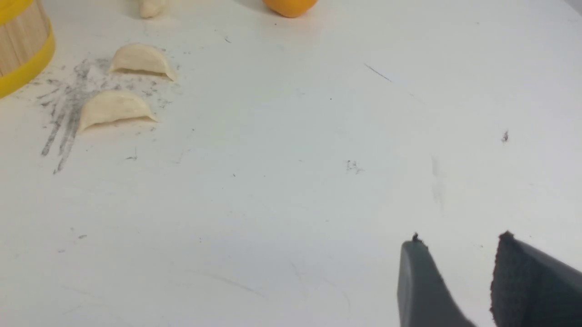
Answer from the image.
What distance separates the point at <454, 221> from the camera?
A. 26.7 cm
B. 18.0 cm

A.

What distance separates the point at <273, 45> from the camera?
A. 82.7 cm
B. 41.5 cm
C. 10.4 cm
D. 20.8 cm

B.

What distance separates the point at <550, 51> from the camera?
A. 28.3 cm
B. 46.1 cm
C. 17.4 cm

B.

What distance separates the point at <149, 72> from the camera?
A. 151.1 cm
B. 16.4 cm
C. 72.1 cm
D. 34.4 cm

D.

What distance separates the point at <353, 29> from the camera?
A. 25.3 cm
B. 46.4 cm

B.

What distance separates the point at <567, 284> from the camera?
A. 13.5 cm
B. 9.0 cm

B.

